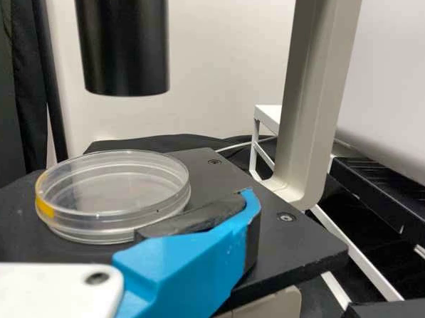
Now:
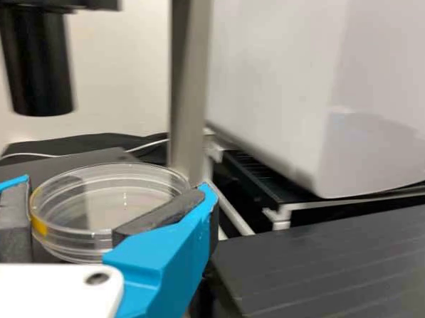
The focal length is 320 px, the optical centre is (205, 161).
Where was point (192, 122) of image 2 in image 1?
[321, 116]
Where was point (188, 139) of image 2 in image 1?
[312, 141]
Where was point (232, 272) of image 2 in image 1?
out of view
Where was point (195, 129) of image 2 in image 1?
[324, 127]
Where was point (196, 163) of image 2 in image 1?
[321, 176]
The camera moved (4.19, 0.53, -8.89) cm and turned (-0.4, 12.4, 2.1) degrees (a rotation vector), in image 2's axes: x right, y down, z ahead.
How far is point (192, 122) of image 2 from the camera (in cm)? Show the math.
Match in image 1: (321, 116)
Lens distortion: small
With the camera's turn undone = (321, 116) rotated by (0.4, -12.4, -2.1) degrees = (246, 113)
Shift in x = 246 − 192 = 54 px
Pixels from centre = 246 − 205 = 41 px
Depth = (focal length × move right − pixels from centre × move ahead) / shift = (320 × 4.19 − 41 × (-8.89)) / 54 = (1340.8 − (-364.49)) / 54 = 1705.29 / 54 = 31.6 cm
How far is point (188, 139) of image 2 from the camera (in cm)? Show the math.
Match in image 1: (312, 141)
Lens distortion: small
With the camera's turn undone = (312, 141) rotated by (0.4, -12.4, -2.1) degrees = (238, 137)
Shift in x = 238 − 188 = 50 px
Pixels from centre = 238 − 205 = 33 px
Depth = (focal length × move right − pixels from centre × move ahead) / shift = (320 × 4.19 − 33 × (-8.89)) / 50 = (1340.8 − (-293.37)) / 50 = 1634.17 / 50 = 32.7 cm
